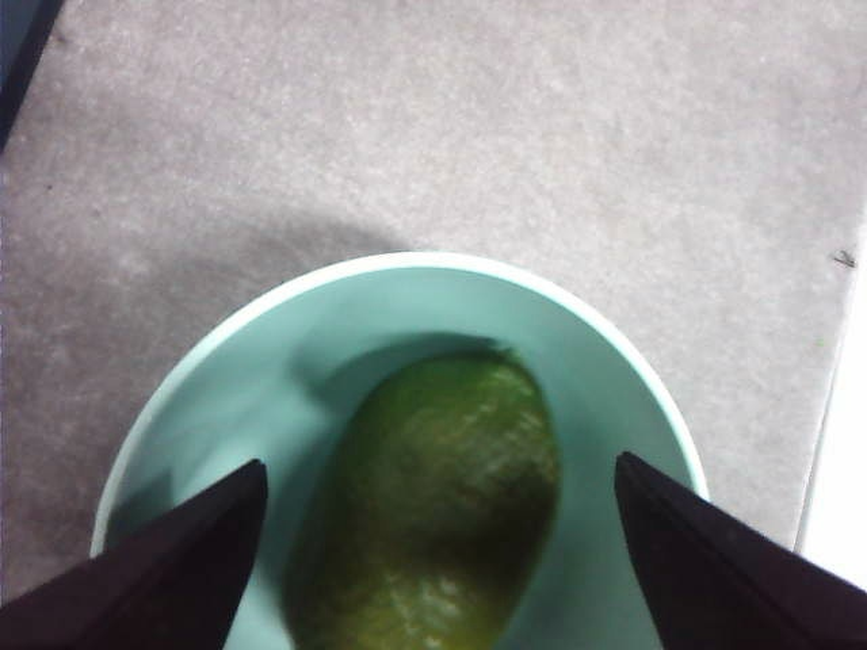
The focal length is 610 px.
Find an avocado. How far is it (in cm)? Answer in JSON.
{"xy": [434, 503], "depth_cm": 12.4}
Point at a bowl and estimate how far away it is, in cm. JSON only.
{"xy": [270, 364], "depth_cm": 14.4}
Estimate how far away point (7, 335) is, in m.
0.159
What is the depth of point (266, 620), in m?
0.145
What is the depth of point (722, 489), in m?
0.192
